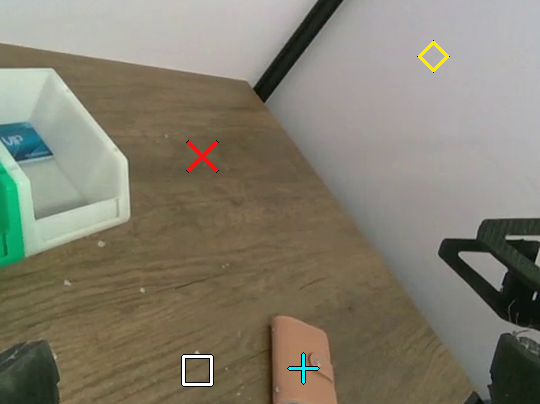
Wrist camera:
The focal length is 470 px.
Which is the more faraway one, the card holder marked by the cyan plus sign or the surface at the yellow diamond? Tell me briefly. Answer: I'd go with the surface at the yellow diamond.
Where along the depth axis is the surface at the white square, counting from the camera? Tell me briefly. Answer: Roughly 46.4 centimeters from the viewpoint.
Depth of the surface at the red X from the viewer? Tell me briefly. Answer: Its depth is about 71.1 centimeters.
